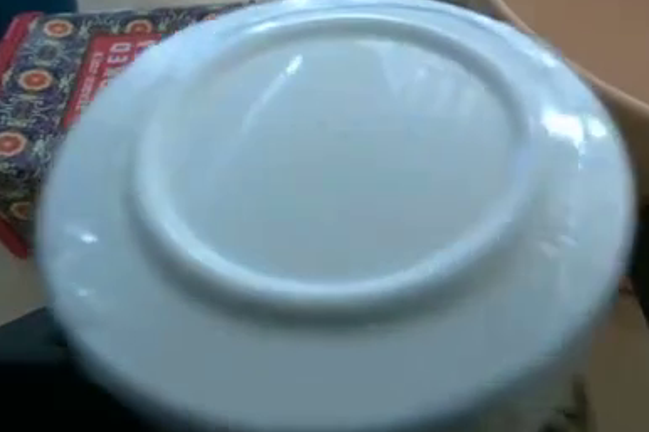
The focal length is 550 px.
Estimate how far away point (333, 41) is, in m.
0.051
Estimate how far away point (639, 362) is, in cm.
13.8
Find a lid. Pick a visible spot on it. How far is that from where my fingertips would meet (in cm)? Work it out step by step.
Where the fingertips would meet: pixel (452, 238), depth ≈ 10.9 cm
Lid: pixel (333, 189), depth ≈ 3.9 cm
Forward = object depth - fingertip depth = 3.9 - 10.9 = -7.0 cm
Right of the fingertips ≈ -1.5 cm
Down from the fingertips ≈ -1.5 cm
Straight-line distance = sqrt(forward^2 + right^2 + down^2) = sqrt((-7.0)^2 + (-1.5)^2 + (-1.5)^2) = 7.3 cm
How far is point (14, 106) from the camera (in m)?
0.138
